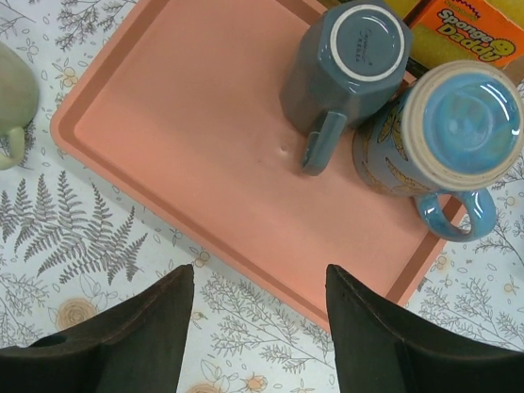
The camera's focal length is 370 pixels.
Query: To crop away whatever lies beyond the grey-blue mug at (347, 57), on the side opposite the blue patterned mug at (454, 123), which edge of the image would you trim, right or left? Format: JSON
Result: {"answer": "left"}
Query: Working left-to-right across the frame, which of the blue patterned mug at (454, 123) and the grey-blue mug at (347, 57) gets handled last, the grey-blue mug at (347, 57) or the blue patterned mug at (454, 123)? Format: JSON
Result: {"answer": "the blue patterned mug"}
